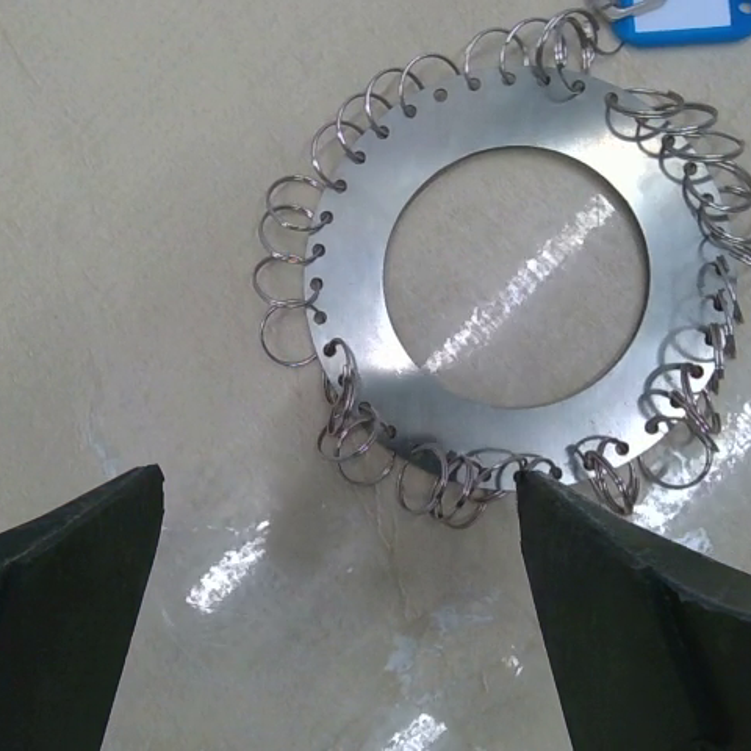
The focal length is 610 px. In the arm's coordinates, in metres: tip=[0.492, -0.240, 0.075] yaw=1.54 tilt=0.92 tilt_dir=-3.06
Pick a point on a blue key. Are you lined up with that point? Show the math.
Blue key: pixel (637, 30)
Going straight down, the gripper lands at: (368, 465)
Offset right in the image ≈ 0.090 m
Offset up in the image ≈ 0.144 m
Image right, in the arm's axes = (cos(yaw), sin(yaw)) = (cos(1.54), sin(1.54)) = (0.031, 1.000)
Image up, in the arm's axes = (-sin(yaw), cos(yaw)) = (-1.000, 0.031)
Move = offset right × image right + offset up × image up = 0.090 × (0.031, 1.000) + 0.144 × (-1.000, 0.031) = (-0.141, 0.094) m
New position = tip + move = (0.492, -0.240) + (-0.141, 0.094) = (0.351, -0.146) m
Distance to move = √((-0.141)² + 0.094²) = 0.169 m
Lined up (within 0.02 m)? 0.169 ≥ 0.02, so no
